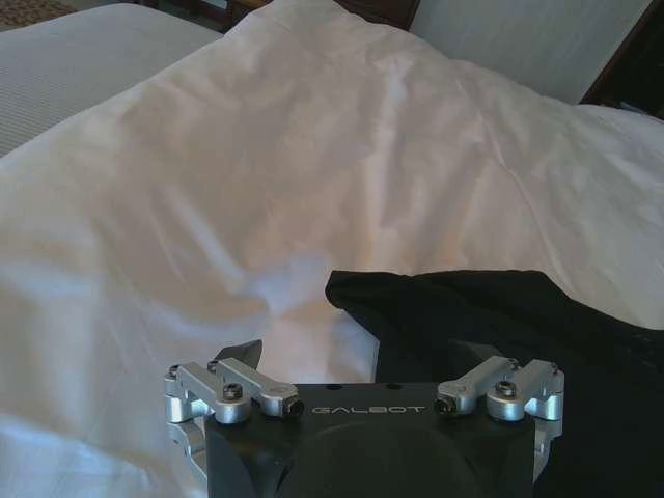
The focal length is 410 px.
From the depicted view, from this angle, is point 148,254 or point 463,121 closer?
point 148,254

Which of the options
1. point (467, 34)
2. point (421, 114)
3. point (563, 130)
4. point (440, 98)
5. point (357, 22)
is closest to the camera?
point (421, 114)

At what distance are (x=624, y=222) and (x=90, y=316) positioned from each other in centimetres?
68.5

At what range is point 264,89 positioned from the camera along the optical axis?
49.5 cm

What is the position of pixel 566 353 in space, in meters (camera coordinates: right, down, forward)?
(0.174, 0.074, 0.306)

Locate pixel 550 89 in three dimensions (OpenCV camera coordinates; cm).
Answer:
(169.7, -130.0, 319.9)

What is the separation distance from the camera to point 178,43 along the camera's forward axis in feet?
3.530

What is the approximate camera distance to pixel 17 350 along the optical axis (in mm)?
160

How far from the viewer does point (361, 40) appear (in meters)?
0.994

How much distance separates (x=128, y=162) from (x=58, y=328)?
0.131 metres

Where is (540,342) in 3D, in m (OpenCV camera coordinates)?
(0.153, 0.065, 0.303)

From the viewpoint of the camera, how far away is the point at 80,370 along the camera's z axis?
0.557 feet

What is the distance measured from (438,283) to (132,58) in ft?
3.008

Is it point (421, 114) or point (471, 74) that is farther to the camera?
point (471, 74)

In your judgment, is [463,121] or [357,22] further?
[357,22]

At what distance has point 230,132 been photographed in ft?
1.262

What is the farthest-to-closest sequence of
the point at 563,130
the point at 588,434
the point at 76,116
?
1. the point at 563,130
2. the point at 76,116
3. the point at 588,434

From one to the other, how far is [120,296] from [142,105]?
0.209 m

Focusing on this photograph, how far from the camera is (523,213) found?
48.9 cm

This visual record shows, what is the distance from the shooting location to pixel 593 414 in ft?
0.912

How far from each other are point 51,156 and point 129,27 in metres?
1.011

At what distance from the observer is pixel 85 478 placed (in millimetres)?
156

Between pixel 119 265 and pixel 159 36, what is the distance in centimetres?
108.3
